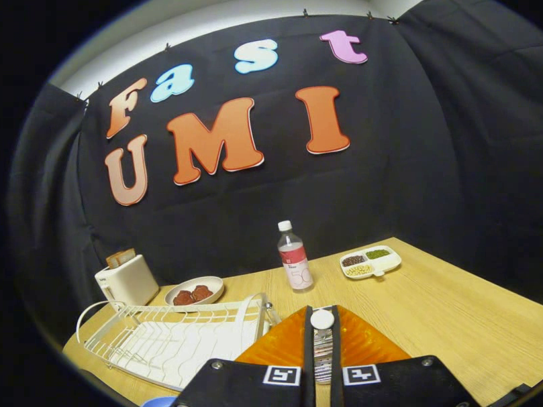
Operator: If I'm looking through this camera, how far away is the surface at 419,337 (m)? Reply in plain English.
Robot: 0.203 m from the camera.
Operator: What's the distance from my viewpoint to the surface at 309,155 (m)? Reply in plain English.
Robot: Its depth is about 0.733 m.
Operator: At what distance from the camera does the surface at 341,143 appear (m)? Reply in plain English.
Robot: The depth is 0.721 m.
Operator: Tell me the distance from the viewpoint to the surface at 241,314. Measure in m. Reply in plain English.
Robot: Around 0.233 m.
